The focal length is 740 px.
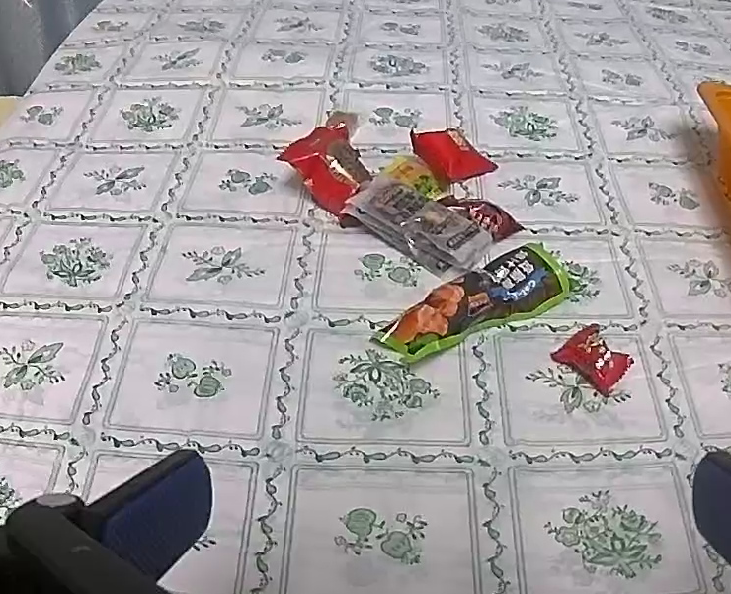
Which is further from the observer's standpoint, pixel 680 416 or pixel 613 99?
pixel 613 99

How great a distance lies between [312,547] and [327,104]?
1.251 feet

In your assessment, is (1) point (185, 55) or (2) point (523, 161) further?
(1) point (185, 55)

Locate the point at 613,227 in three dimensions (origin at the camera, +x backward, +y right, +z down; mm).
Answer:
(-479, 167, -47)

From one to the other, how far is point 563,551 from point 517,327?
0.142 metres

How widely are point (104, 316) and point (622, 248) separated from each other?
329 millimetres

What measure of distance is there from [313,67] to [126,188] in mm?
206

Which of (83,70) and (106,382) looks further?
(83,70)

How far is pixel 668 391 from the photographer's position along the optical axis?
1.233 ft

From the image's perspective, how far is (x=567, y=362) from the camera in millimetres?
393

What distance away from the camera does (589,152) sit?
54.2 centimetres

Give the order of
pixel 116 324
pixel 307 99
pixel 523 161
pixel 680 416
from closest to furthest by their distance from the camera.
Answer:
pixel 680 416 < pixel 116 324 < pixel 523 161 < pixel 307 99

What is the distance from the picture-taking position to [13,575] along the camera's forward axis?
0.090 metres

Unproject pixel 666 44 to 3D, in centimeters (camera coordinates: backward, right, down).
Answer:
(-68.6, 30.6, -26.2)

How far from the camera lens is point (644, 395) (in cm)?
37.5

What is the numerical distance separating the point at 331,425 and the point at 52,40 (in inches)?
37.04

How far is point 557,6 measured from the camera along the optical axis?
2.445 feet

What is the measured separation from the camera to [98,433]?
36.3cm

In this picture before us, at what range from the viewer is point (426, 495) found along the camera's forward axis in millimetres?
338

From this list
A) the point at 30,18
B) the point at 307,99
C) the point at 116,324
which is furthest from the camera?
the point at 30,18

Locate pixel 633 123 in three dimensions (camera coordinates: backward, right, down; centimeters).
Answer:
(-57.2, 22.1, -14.5)

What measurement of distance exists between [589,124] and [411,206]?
0.210 metres

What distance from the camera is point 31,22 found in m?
1.004
